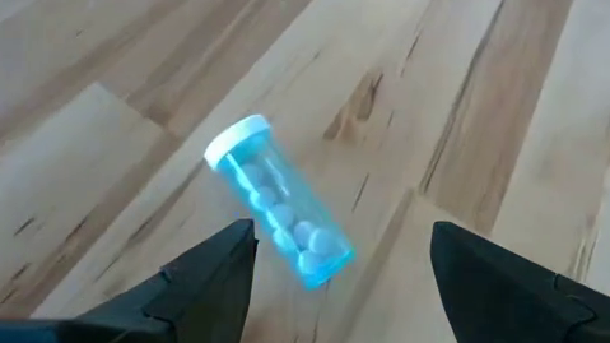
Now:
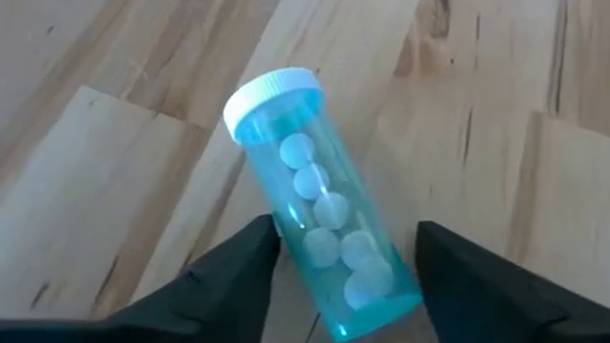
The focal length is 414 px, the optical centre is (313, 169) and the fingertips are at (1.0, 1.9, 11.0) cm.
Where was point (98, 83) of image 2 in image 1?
[107, 83]
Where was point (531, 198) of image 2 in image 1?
[390, 244]
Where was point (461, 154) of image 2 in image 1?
[352, 204]
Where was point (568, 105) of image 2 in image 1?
[432, 189]
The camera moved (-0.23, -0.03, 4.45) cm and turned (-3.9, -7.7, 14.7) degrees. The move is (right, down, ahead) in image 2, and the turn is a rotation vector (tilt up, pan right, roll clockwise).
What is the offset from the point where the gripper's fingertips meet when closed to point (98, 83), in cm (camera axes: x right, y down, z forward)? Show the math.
Same point in image 1: (107, 83)
Lens distortion: small
Without the rotation = (107, 83) rotated by (3.9, 7.7, -14.7) degrees = (152, 105)
Shift in x = 152 - 98 = 54 px
Pixels from centre = 152 - 313 = -161 px
Depth = (focal length * move right - pixels from centre * move ahead) / shift = (414 * (-0.23) - (-161) * 4.45) / 54 = (-95.22 - (-716.45)) / 54 = 621.23 / 54 = 11.5 cm
Right of the camera = (x - centre x) * depth / focal length = (98 - 313) * 11.5 / 414 = -6.0 cm
Down from the camera = (y - centre y) * depth / focal length = (83 - 169) * 11.5 / 414 = -2.4 cm
Offset = (right, down, depth) - fingertips = (-6.0, -2.4, 11.5) - (1.0, 1.9, 11.0) = (-7.0, -4.3, 0.5) cm
Between the fingers? no
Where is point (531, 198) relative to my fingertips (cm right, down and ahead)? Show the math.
Same point in image 1: (390, 244)
Lens distortion: small
Without the rotation = (390, 244) rotated by (3.9, 7.7, -14.7) degrees = (462, 188)
Shift in x = 462 - 531 = -69 px
Pixels from centre = 462 - 313 = 149 px
Depth = (focal length * move right - pixels from centre * move ahead) / shift = (414 * (-0.23) - 149 * 4.45) / (-69) = (-95.22 - 663.05) / (-69) = -758.27 / (-69) = 11.0 cm
Right of the camera = (x - centre x) * depth / focal length = (531 - 313) * 11.0 / 414 = 5.8 cm
Down from the camera = (y - centre y) * depth / focal length = (198 - 169) * 11.0 / 414 = 0.8 cm
Offset = (right, down, depth) - fingertips = (5.8, 0.8, 11.0) - (1.0, 1.9, 11.0) = (4.8, -1.1, 0.0) cm
Between the fingers? maybe
